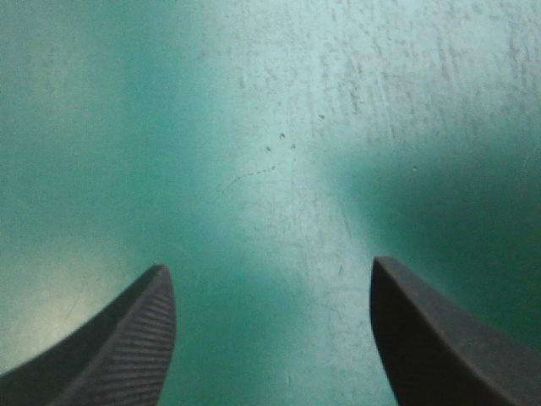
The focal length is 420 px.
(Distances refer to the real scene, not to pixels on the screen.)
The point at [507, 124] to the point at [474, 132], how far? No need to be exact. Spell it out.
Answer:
twenty-three millimetres
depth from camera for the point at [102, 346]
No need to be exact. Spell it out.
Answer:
seventy-seven millimetres
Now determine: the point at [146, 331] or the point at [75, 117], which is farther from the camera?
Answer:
the point at [75, 117]
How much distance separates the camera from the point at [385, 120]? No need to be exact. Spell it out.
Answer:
two hundred eighty-five millimetres
